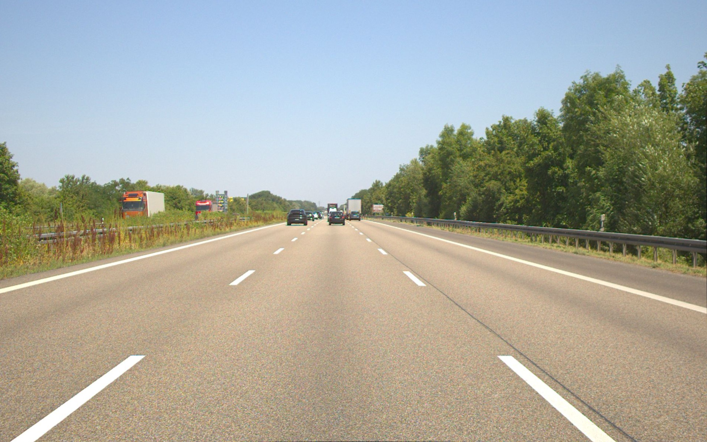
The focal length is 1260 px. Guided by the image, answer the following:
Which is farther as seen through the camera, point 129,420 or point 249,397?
point 249,397

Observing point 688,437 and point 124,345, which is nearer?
point 688,437

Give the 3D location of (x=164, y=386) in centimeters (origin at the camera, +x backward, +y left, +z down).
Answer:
(-1098, 162, 147)

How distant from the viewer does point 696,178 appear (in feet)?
148

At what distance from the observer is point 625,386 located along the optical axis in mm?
11178

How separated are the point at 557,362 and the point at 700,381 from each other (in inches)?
65.9

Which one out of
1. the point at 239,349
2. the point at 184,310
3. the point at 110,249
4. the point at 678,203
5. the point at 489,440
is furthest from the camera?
the point at 678,203

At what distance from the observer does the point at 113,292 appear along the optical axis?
22.9 meters

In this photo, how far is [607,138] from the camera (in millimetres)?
54017

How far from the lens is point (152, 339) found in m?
14.9

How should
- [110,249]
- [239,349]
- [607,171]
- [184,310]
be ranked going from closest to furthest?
[239,349] < [184,310] < [110,249] < [607,171]

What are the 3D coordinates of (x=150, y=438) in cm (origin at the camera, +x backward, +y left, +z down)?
(-854, 136, 150)

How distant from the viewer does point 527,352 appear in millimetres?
13817

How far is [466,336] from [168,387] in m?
5.53

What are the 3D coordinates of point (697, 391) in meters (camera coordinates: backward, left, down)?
(-10.89, -2.99, 1.50)

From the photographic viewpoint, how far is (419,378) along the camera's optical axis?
11708mm

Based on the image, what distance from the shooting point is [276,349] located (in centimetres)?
1393

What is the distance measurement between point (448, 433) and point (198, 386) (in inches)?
118

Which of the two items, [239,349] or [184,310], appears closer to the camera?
[239,349]

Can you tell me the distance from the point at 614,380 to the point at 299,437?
4.16m

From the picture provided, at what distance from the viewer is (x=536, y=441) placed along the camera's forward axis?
27.8 feet

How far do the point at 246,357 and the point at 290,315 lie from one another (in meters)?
5.27

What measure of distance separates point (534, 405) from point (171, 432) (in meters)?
3.06
